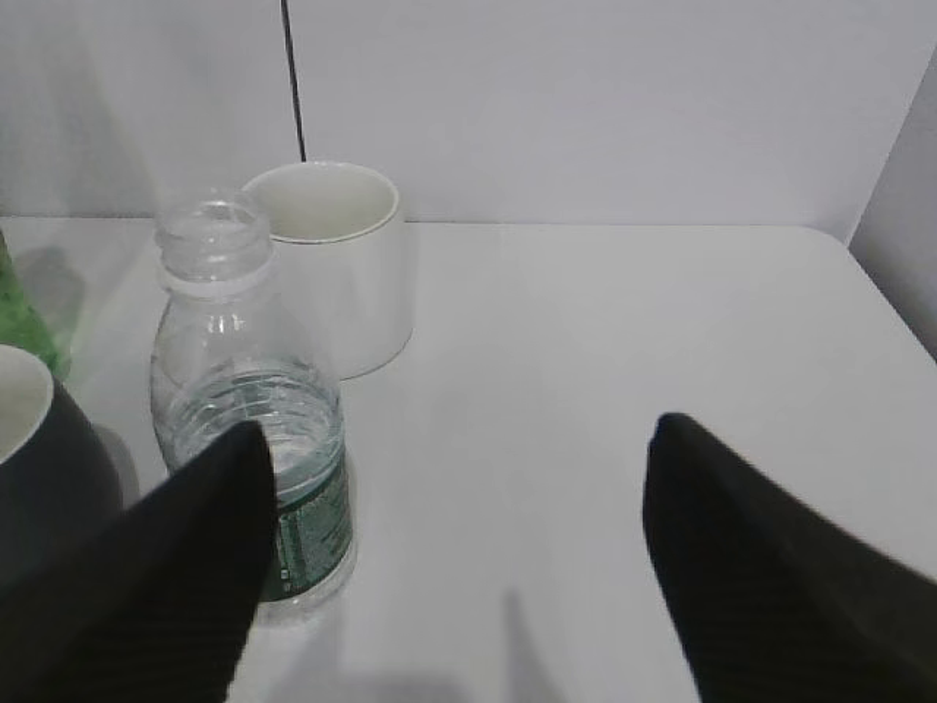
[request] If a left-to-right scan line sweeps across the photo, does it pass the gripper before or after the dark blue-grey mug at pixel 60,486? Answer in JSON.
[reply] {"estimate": "after"}
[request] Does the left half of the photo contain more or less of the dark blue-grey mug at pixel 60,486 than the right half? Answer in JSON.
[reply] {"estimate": "more"}
